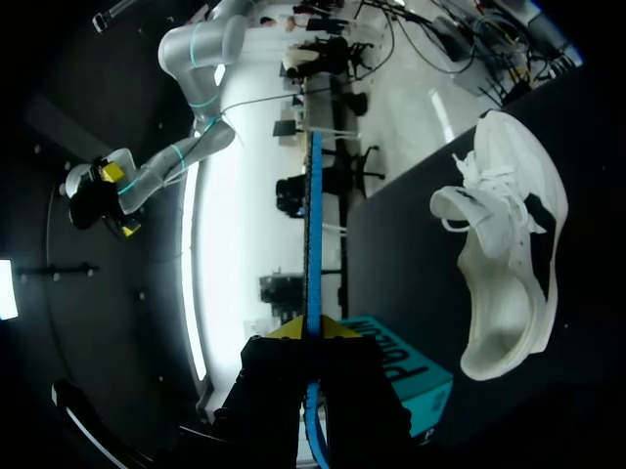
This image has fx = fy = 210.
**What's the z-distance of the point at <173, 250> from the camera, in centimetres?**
The camera is separated from the point at <173, 250> by 255.8 cm.

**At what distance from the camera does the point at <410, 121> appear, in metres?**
The camera is separated from the point at <410, 121> by 1.443 m.

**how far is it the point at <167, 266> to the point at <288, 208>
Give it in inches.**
distance from the point at <167, 266> to the point at <288, 208> is roughly 81.4 in

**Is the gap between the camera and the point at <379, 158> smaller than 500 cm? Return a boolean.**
True

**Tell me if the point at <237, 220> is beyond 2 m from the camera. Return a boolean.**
True

